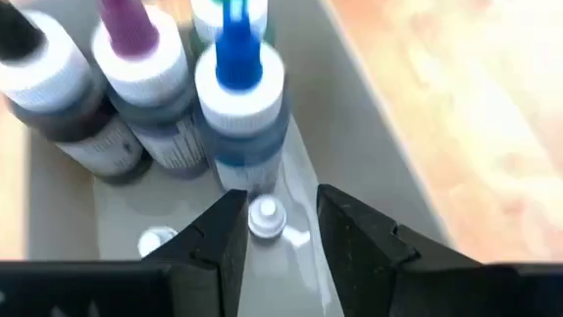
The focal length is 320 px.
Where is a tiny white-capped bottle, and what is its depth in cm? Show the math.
Position in the image: (265, 216)
Opposite edges: (267, 195), (267, 239)
Size in the image = 239 − 195 = 44 px
True size ≈ 1.9 cm
Depth = focal length × true size ÷ size in the image = 320 × 1.9 ÷ 44 = 13.8 cm
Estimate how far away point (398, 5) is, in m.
0.244
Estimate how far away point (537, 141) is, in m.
0.197
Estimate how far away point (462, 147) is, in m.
0.194
